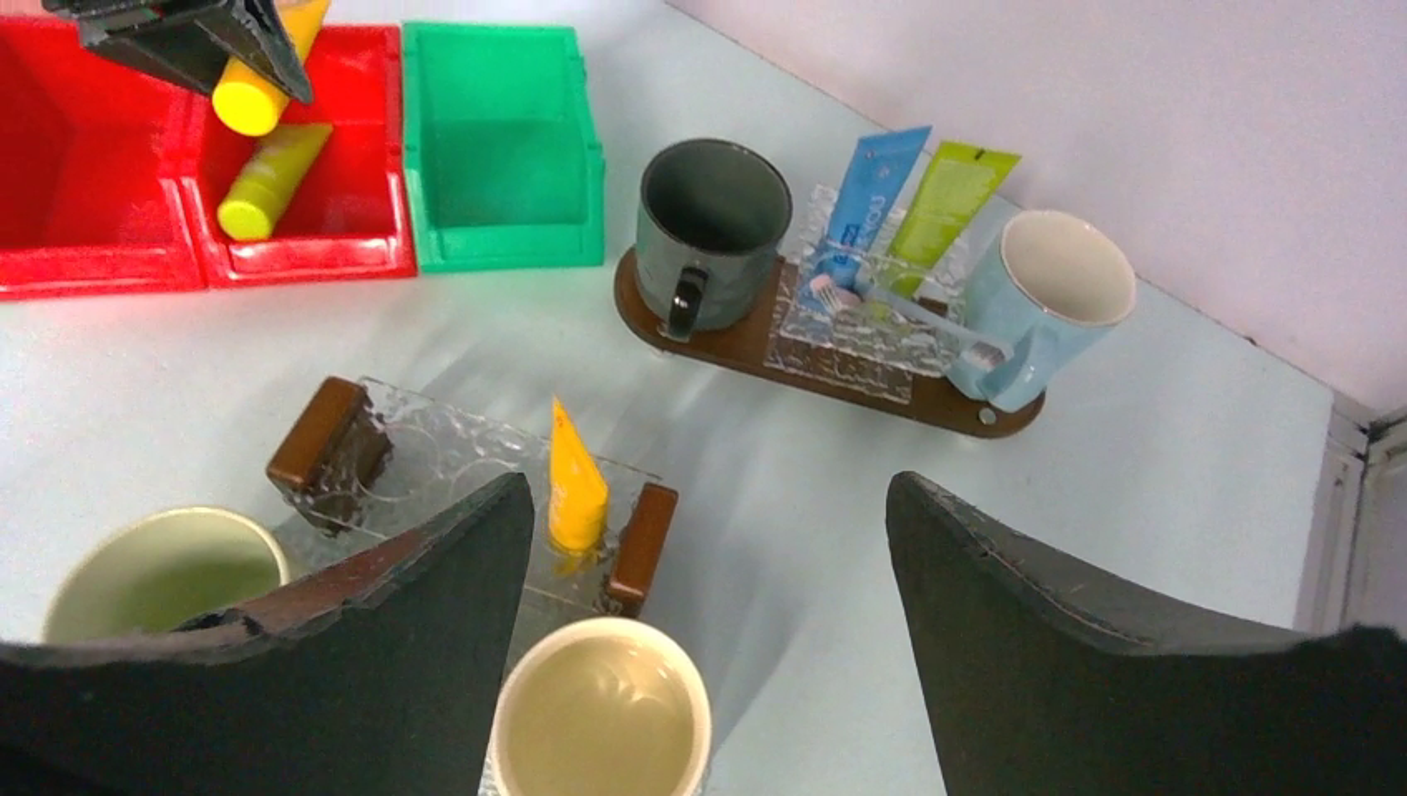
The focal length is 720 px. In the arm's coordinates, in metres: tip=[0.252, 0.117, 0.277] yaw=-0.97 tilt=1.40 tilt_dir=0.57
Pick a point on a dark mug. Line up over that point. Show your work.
Dark mug: at (715, 198)
Spot straight below the gripper: (654, 648)
Gap right in the image: about 0.030 m
Gap up in the image: about 0.281 m
Image right, in the arm's axes = (cos(yaw), sin(yaw)) = (cos(-0.97), sin(-0.97)) = (0.565, -0.825)
Image up, in the arm's axes = (-sin(yaw), cos(yaw)) = (0.825, 0.565)
Move = gap right * image right + gap up * image up = 0.030 * (0.565, -0.825) + 0.281 * (0.825, 0.565) = (0.249, 0.134) m
Goal = tip + move = (0.252, 0.117) + (0.249, 0.134) = (0.501, 0.251) m
Length of the move = sqrt(0.249^2 + 0.134^2) = 0.283 m
Lined up before the move (within 0.02 m)? 0.283 >= 0.02, so no
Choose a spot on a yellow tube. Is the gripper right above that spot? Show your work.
Yellow tube: at (276, 169)
Spot straight below the gripper: (654, 648)
Gap right in the image: about -0.250 m
Gap up in the image: about 0.293 m
Image right, in the arm's axes = (cos(yaw), sin(yaw)) = (cos(-0.97), sin(-0.97)) = (0.565, -0.825)
Image up, in the arm's axes = (-sin(yaw), cos(yaw)) = (0.825, 0.565)
Move = gap right * image right + gap up * image up = -0.250 * (0.565, -0.825) + 0.293 * (0.825, 0.565) = (0.100, 0.372) m
Goal = tip + move = (0.252, 0.117) + (0.100, 0.372) = (0.352, 0.489) m
Length of the move = sqrt(0.100^2 + 0.372^2) = 0.385 m
Lined up (within 0.02 m)? 0.385 >= 0.02, so no
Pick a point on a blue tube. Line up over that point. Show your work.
Blue tube: at (886, 153)
Spot straight below the gripper: (654, 648)
Gap right in the image: about 0.108 m
Gap up in the image: about 0.236 m
Image right, in the arm's axes = (cos(yaw), sin(yaw)) = (cos(-0.97), sin(-0.97)) = (0.565, -0.825)
Image up, in the arm's axes = (-sin(yaw), cos(yaw)) = (0.825, 0.565)
Move = gap right * image right + gap up * image up = 0.108 * (0.565, -0.825) + 0.236 * (0.825, 0.565) = (0.256, 0.044) m
Goal = tip + move = (0.252, 0.117) + (0.256, 0.044) = (0.508, 0.161) m
Length of the move = sqrt(0.256^2 + 0.044^2) = 0.260 m
Lined up before the move (within 0.02 m)? 0.260 >= 0.02, so no
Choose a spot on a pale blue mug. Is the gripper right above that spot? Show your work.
Pale blue mug: at (1052, 286)
Spot straight below the gripper: (654, 648)
Gap right in the image: about 0.229 m
Gap up in the image: about 0.208 m
Image right, in the arm's axes = (cos(yaw), sin(yaw)) = (cos(-0.97), sin(-0.97)) = (0.565, -0.825)
Image up, in the arm's axes = (-sin(yaw), cos(yaw)) = (0.825, 0.565)
Move = gap right * image right + gap up * image up = 0.229 * (0.565, -0.825) + 0.208 * (0.825, 0.565) = (0.301, -0.071) m
Goal = tip + move = (0.252, 0.117) + (0.301, -0.071) = (0.553, 0.046) m
Length of the move = sqrt(0.301^2 + (-0.071)^2) = 0.309 m
Lined up (within 0.02 m)? 0.309 >= 0.02, so no
